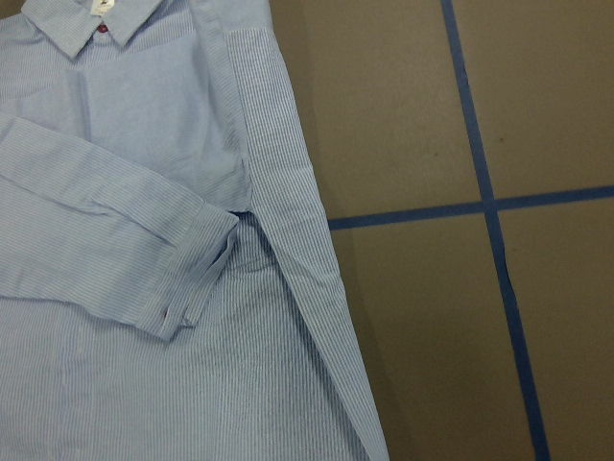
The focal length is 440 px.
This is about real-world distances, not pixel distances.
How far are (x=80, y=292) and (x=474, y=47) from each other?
405mm

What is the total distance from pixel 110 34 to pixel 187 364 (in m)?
0.349

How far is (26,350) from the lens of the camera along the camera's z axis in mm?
370

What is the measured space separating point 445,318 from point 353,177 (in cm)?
13.7

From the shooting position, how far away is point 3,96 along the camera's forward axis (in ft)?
1.523

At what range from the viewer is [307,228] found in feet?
1.156

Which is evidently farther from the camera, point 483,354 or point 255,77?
point 255,77

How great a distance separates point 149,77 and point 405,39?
251 mm

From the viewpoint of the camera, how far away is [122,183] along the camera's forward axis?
40.4 cm

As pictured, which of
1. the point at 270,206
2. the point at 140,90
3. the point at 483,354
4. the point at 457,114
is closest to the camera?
the point at 483,354

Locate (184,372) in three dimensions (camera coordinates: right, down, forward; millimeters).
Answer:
(-97, 113, 349)

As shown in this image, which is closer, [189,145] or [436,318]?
[436,318]

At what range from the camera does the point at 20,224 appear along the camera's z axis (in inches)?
16.15

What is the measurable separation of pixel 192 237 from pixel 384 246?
15.8 centimetres

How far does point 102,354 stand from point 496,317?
31.2 cm

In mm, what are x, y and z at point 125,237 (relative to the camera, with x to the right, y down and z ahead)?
(-157, 7, 381)

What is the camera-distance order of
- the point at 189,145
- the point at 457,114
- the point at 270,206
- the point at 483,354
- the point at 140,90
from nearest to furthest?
the point at 483,354 → the point at 270,206 → the point at 457,114 → the point at 189,145 → the point at 140,90

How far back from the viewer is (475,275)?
1.120ft

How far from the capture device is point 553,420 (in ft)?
1.002

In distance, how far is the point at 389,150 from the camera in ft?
1.254

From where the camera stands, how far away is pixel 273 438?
326 mm

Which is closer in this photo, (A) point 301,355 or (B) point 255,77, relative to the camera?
(A) point 301,355

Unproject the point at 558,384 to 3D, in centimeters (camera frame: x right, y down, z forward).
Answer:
(17.6, 10.9, 31.1)
